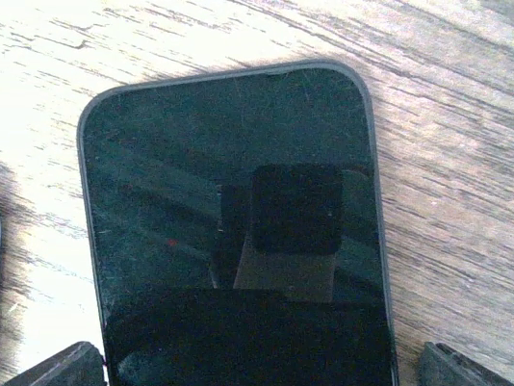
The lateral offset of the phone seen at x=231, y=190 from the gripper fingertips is 0.007 metres to the left.
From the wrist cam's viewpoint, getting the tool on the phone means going up.
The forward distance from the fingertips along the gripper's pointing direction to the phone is 0.014 metres.
